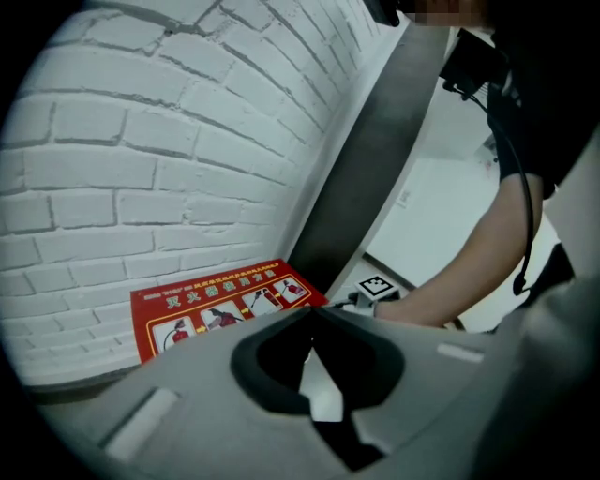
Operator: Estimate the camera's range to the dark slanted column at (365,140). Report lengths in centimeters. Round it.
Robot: That's 37cm.
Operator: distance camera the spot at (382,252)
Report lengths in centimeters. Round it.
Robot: It's about 311cm away.
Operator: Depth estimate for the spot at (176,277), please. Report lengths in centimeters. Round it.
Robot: The camera is 26cm from the spot at (176,277).
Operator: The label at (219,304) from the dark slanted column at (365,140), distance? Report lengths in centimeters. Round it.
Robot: I get 55cm.
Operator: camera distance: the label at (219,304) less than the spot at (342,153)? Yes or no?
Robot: Yes.
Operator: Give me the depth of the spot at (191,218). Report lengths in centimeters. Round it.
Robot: About 23cm.
